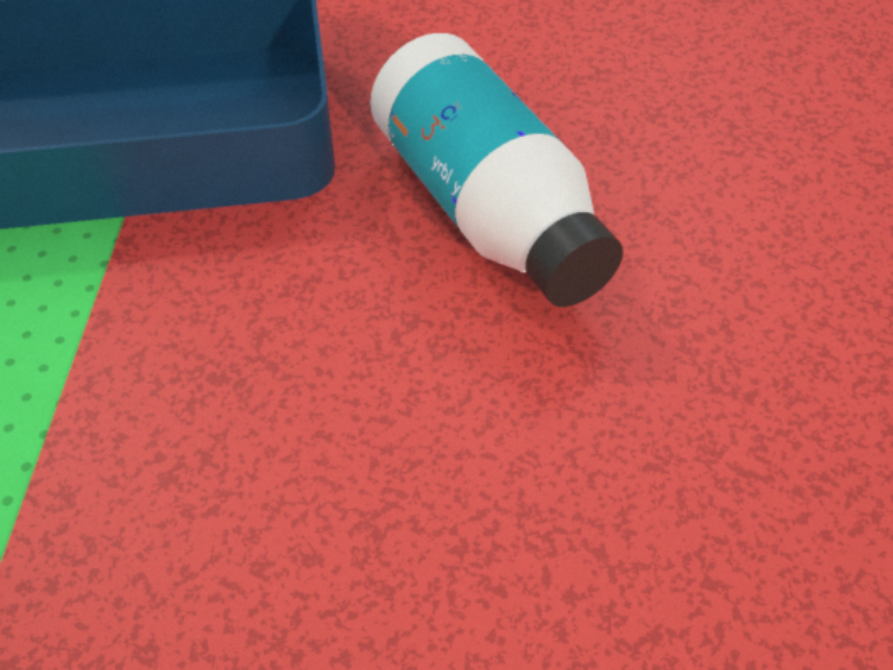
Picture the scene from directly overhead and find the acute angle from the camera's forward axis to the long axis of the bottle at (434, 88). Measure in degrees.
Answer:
About 29 deg
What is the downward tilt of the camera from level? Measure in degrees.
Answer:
About 51 deg
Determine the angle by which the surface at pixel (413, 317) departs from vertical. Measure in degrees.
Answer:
About 90 deg
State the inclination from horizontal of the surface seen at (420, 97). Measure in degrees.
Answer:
About 39 deg
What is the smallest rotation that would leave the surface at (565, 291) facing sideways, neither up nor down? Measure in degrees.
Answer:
About 0 deg
